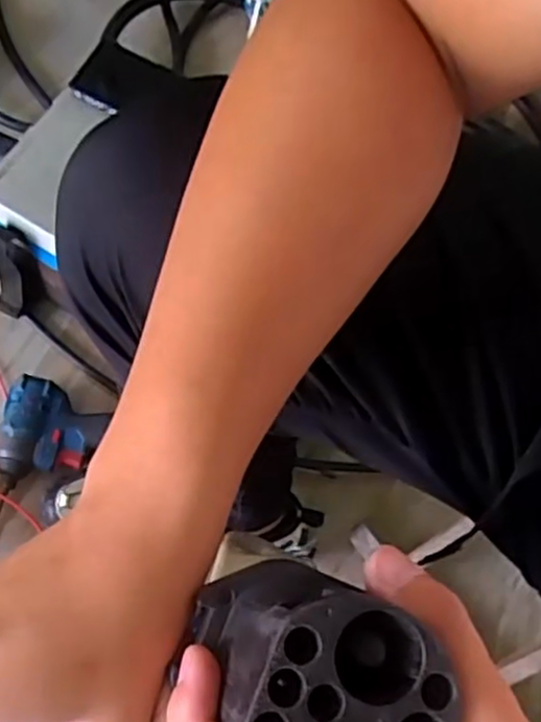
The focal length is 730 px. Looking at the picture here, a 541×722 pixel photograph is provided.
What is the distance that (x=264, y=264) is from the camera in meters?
0.259

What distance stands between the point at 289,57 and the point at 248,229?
0.065 m

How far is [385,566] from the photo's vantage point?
0.229 meters

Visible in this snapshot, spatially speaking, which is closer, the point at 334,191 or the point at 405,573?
the point at 405,573

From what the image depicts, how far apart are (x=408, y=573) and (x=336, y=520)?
0.603 metres

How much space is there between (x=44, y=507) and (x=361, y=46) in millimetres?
587

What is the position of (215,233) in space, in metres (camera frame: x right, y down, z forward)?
(-0.021, -0.043, 0.267)

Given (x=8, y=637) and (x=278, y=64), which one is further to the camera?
(x=278, y=64)

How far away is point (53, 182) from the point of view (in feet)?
2.549

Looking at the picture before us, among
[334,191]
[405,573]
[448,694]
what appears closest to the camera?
[448,694]

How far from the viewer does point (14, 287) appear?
0.827 metres

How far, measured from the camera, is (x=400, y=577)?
0.227 meters

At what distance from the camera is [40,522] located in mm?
735

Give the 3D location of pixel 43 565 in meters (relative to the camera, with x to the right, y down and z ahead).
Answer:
(-0.074, 0.067, 0.225)

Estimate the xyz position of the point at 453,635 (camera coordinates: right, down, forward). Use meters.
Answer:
(0.051, 0.079, 0.210)

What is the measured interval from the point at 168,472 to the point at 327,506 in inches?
23.91

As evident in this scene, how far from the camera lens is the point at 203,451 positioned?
23.8cm

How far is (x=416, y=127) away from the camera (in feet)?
0.929

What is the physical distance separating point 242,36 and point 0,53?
1.146 ft

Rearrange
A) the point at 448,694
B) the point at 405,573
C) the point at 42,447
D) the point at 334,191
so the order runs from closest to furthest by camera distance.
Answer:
the point at 448,694 < the point at 405,573 < the point at 334,191 < the point at 42,447

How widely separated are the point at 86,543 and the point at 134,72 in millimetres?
710

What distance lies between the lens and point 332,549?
819 mm
